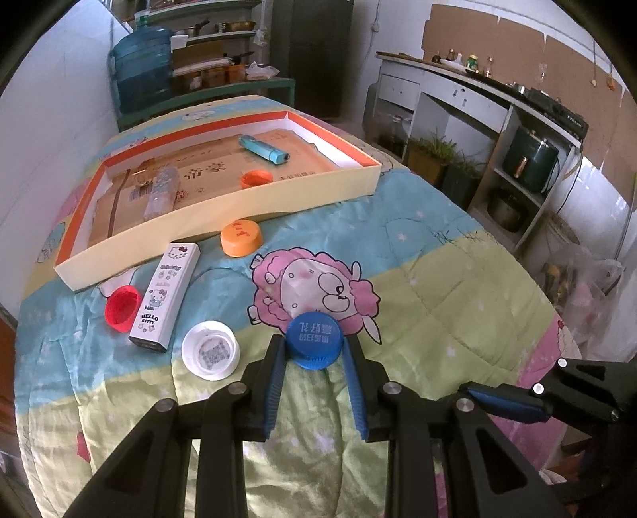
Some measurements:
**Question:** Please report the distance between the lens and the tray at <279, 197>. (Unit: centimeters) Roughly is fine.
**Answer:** 18 cm

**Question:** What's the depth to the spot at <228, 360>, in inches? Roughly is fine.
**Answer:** 4 in

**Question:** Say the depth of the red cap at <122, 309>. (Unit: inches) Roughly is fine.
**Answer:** 5 in

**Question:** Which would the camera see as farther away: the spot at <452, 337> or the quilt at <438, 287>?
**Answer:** the quilt at <438, 287>

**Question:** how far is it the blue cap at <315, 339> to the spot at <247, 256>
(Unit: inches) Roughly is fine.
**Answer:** 3 in

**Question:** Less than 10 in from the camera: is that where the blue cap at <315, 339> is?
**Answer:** yes

